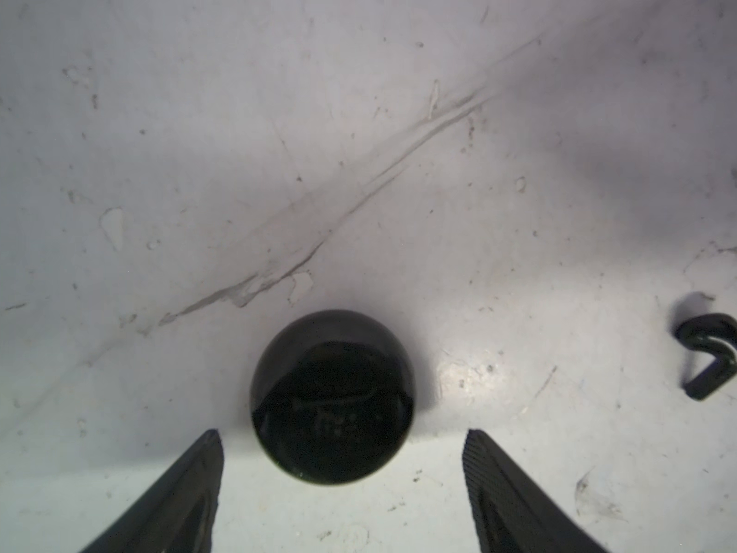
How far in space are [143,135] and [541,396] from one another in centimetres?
15.3

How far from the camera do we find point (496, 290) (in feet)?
0.355

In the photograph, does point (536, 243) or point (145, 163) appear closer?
point (145, 163)

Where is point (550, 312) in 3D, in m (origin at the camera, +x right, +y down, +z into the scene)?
(0.063, 0.012, 0.113)

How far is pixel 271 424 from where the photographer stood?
0.082m

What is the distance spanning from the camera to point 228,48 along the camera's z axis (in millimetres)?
82

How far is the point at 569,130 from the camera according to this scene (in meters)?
0.102

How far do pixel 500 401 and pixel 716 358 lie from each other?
0.247ft

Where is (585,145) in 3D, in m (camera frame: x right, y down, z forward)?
(0.069, -0.039, 0.104)

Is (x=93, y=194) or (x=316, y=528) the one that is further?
(x=316, y=528)

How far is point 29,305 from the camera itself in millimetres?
85

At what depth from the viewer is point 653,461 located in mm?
134

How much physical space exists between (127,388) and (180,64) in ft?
0.303

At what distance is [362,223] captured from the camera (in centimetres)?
9.7

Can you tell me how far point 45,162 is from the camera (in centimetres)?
7.9

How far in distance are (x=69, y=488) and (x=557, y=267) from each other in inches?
7.00
